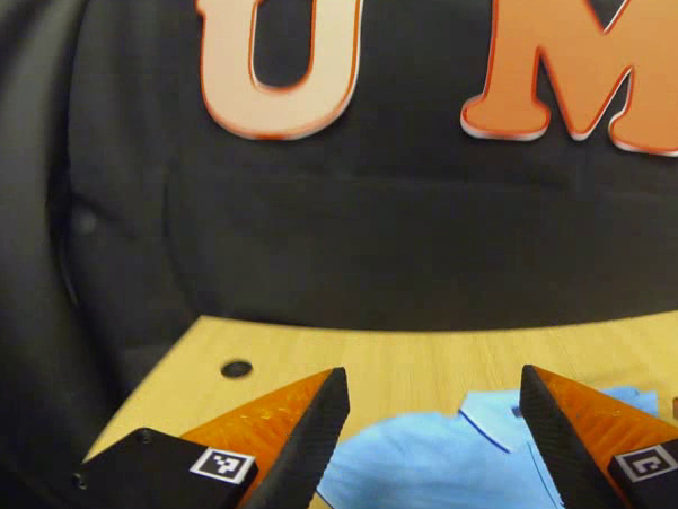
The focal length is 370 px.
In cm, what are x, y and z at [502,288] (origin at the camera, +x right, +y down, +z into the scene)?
(26.6, 6.9, 55.0)

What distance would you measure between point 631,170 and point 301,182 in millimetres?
502

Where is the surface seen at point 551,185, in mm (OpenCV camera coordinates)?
(297, -108, 437)

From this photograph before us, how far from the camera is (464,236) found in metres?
0.512

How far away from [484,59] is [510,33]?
55mm

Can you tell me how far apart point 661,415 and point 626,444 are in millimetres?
488

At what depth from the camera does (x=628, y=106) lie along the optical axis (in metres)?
0.334

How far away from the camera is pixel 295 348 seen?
650mm

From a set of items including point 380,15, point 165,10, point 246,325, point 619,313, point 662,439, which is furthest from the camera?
point 246,325

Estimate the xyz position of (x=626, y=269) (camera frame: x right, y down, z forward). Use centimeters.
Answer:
(49.6, 4.5, 48.7)

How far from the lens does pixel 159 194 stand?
1.922 ft

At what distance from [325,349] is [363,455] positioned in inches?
10.67

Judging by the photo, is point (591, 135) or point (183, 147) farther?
point (183, 147)

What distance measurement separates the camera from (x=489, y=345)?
58.6 centimetres

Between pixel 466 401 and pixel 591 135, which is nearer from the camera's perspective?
pixel 591 135

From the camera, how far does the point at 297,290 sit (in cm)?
62.7

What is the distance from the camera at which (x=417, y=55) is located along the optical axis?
0.392 meters

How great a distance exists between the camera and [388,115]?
1.448 feet

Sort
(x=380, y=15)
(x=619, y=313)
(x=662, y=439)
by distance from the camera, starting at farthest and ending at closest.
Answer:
(x=619, y=313)
(x=380, y=15)
(x=662, y=439)

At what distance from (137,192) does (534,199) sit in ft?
2.197

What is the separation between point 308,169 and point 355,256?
0.553 feet

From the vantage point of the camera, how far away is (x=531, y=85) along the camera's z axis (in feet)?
1.195
